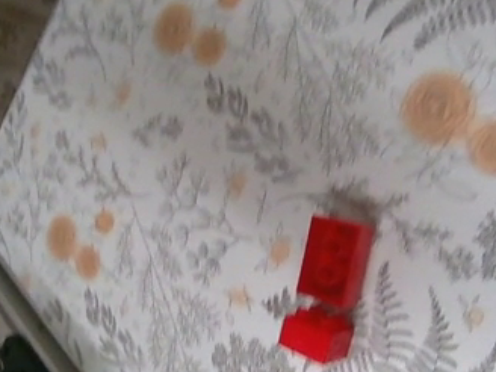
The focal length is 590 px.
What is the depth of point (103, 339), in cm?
47.9
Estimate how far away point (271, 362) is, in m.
0.386
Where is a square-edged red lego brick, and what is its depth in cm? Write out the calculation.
Location: (339, 245)
Opposite edges: (326, 303), (343, 220)
Size in pixels = sqrt((343 - 326)^2 + (303 - 220)^2) = 85 px
Physical size ≈ 4.9 cm
Depth = focal length * physical size / size in pixels = 590 * 4.9 / 85 = 34.0 cm
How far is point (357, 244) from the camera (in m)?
0.331
